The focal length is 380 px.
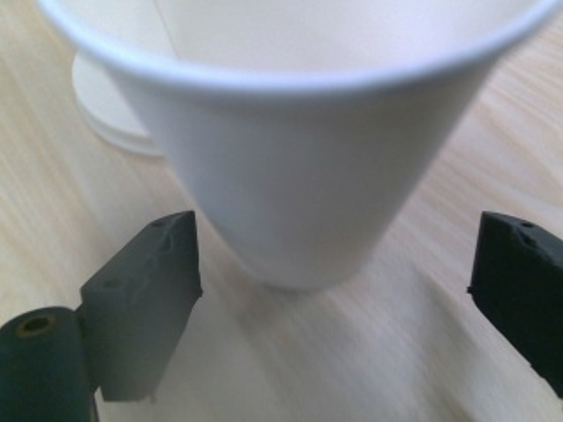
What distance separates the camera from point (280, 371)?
109mm

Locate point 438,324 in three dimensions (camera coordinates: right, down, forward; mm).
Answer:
(47, 34, 112)

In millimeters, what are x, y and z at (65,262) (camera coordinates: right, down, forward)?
(-72, 17, 131)

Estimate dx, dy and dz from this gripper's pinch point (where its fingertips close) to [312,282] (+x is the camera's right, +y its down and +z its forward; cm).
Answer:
(-0.6, 1.5, 0.2)

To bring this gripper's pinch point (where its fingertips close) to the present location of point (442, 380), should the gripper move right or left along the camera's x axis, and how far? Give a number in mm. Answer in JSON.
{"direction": "right", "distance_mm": 30}

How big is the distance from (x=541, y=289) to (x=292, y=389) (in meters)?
0.068

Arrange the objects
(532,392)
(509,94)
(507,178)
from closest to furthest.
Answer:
(532,392) → (507,178) → (509,94)

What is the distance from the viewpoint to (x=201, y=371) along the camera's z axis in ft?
0.361

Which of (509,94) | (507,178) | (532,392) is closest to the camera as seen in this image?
(532,392)

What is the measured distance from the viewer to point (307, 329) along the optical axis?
114mm

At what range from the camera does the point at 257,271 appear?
0.384 feet

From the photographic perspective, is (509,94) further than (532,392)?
Yes

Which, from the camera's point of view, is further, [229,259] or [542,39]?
[542,39]

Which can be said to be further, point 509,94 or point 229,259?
point 509,94

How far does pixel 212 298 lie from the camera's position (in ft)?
0.398

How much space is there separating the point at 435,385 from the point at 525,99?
125 millimetres

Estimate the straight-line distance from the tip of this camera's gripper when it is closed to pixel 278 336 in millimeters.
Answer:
35

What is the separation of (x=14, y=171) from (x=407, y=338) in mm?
155

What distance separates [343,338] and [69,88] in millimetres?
161

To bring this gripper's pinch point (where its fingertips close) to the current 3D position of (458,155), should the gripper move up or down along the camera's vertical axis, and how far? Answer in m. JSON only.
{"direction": "up", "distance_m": 0.028}

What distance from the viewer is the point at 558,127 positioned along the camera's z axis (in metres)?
0.147

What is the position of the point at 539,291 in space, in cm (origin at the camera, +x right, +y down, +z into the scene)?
(5.0, 1.5, 7.0)

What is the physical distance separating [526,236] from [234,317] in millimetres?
82

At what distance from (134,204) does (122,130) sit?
0.029m

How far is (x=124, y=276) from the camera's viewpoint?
67mm

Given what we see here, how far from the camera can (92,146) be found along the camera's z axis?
0.517 ft

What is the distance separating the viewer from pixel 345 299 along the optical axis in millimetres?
119
